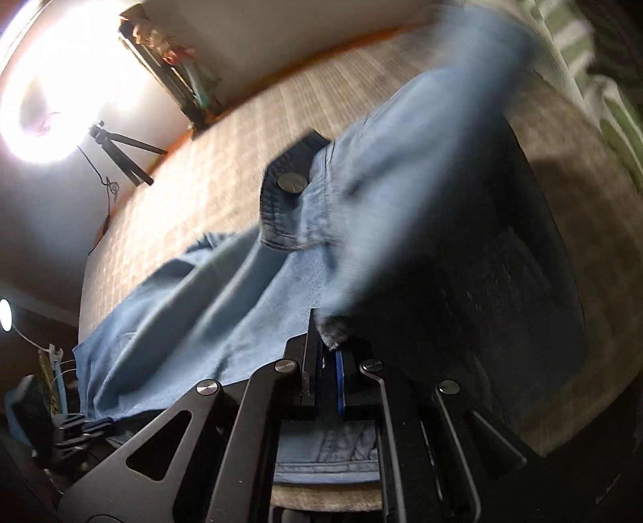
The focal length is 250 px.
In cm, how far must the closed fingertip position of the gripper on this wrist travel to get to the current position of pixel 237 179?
22.3

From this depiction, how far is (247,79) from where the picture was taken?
0.359 m

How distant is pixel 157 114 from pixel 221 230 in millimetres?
359

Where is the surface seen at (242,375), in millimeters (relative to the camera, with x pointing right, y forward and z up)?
(-60, 165, -89)

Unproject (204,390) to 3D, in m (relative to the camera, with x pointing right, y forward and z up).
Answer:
(-0.036, 0.062, -0.041)

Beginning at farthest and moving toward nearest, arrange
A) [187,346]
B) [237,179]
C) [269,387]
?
[237,179] → [187,346] → [269,387]

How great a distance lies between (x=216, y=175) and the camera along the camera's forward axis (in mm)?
302

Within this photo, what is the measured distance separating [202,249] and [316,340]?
0.190 m

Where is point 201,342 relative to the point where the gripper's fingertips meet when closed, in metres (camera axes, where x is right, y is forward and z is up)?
(-0.107, 0.062, -0.038)

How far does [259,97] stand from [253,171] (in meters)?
0.186

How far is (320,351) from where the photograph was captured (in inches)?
3.64

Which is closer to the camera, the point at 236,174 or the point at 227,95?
the point at 236,174

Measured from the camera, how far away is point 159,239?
12.49 inches

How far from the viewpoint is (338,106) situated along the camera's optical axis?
0.256m

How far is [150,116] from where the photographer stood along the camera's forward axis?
14.03 inches

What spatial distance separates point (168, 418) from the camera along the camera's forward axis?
0.156ft

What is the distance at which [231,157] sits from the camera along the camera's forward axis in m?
0.304

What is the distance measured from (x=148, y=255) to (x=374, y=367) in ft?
1.241

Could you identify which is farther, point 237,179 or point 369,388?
point 237,179

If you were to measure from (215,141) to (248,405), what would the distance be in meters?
0.399

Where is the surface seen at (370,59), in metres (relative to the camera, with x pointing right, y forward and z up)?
(0.071, 0.275, 0.291)

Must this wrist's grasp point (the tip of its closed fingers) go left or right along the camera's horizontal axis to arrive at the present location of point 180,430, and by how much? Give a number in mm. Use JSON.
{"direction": "left", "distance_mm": 40}

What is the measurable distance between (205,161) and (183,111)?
5.48 inches

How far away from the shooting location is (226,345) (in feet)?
0.600

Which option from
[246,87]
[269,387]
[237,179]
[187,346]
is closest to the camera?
[269,387]

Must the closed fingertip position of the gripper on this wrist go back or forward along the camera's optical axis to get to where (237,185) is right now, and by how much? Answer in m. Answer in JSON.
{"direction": "forward", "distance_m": 0.144}

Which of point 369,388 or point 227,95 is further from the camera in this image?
point 227,95
